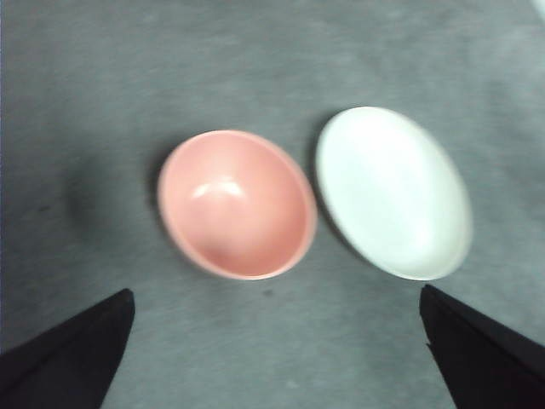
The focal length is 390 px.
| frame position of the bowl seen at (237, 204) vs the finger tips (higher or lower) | higher |
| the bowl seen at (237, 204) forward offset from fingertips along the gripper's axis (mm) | 217 |
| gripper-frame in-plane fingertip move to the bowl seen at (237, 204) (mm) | 38 to the left; 49 down |
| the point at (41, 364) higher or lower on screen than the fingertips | lower |
